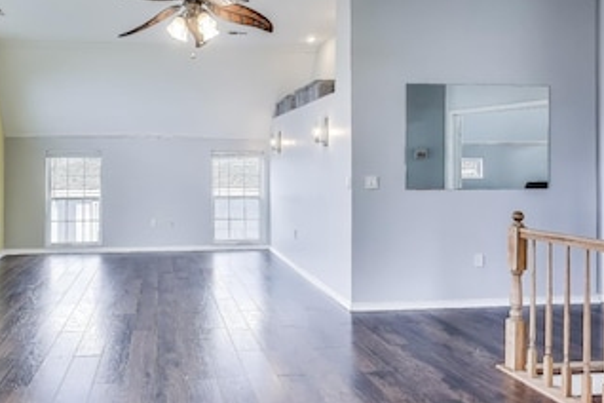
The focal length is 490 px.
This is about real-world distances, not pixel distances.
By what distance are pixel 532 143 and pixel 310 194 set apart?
2.19 metres

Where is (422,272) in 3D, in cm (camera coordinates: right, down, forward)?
(102, 63, 486)

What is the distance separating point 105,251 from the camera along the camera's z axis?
23.8 feet

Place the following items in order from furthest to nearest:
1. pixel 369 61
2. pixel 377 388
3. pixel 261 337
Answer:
pixel 369 61, pixel 261 337, pixel 377 388

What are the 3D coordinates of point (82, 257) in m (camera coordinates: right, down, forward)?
(-3.23, 0.82, 6.79)

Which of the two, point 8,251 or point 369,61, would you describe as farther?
point 8,251

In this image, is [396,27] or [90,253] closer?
[396,27]

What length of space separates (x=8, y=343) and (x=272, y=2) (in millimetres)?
3833

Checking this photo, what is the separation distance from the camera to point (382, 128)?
15.3 feet

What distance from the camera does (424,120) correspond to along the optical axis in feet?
15.7

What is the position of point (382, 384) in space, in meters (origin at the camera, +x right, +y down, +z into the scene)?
(0.43, 1.07, 3.15)

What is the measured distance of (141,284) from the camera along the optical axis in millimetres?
5348

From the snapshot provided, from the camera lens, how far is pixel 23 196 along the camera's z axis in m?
6.87

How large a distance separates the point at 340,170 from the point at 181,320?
2017mm

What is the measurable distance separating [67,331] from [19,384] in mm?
988

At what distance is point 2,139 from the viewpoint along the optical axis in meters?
6.64

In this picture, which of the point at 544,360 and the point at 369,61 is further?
the point at 369,61

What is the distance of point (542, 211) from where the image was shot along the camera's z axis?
17.0 feet

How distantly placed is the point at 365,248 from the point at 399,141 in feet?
3.31

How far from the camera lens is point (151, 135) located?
7.37 metres

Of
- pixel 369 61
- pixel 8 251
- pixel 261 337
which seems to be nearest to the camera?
pixel 261 337

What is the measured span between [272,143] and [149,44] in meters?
2.39

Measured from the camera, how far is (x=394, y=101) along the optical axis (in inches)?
184
